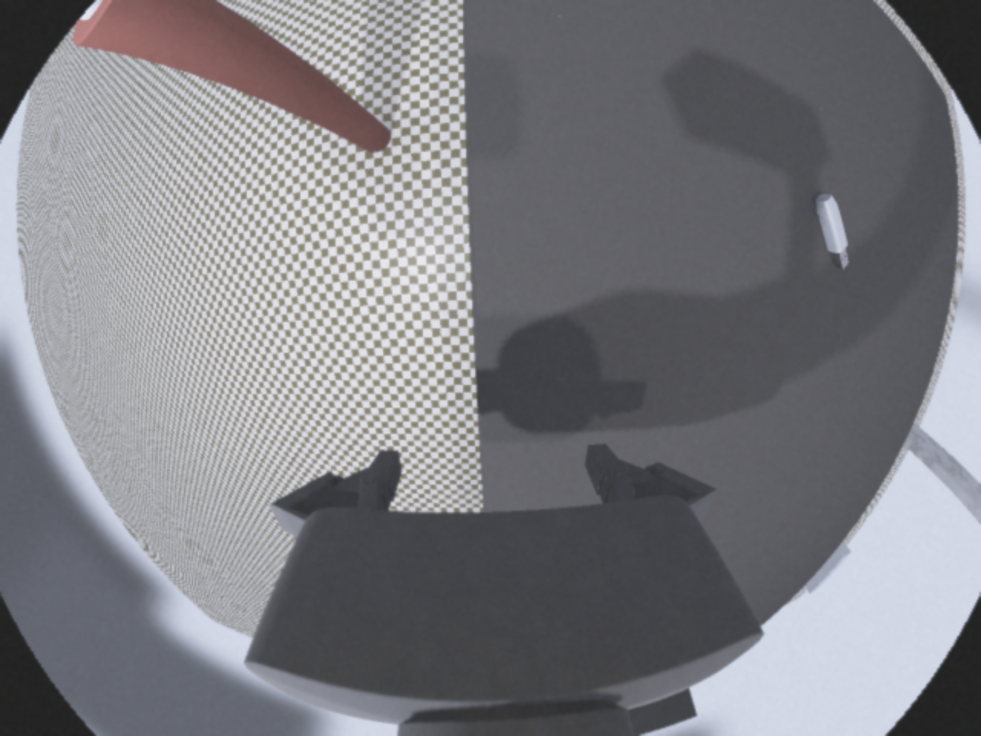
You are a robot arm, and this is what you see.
How distant is the plug from the gripper fingertips?
(A) 42.4 cm
(B) 21.3 cm
=> B
Relative to the gripper, how far over to the left or right is the spot at (635, 155)?
(A) left: 5.7 cm
(B) right: 5.7 cm
=> B
The gripper needs to line up with the spot at (511, 353); what side-to-side move does that take?
=> right: 0.8 cm
Tell me whether the spot at (633, 216) sits left of the fingers.
(A) No
(B) Yes
=> A
How far forward must the end effector still travel before its fingertips draw level with the spot at (635, 155)?
(A) 5.8 cm
(B) 12.5 cm
(C) 2.7 cm
=> C
How far from the camera would you say the spot at (511, 353) is?
(A) 6.5 cm
(B) 14.1 cm
=> B
